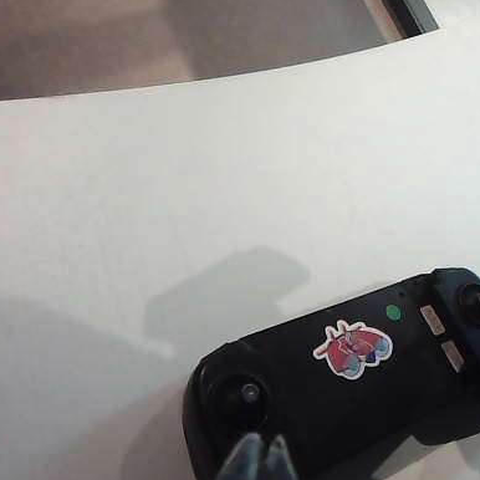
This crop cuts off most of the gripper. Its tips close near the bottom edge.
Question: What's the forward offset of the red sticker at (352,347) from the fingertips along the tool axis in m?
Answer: approx. 0.195 metres

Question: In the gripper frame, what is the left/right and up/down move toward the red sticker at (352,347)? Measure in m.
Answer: right by 0.028 metres / down by 0.139 metres

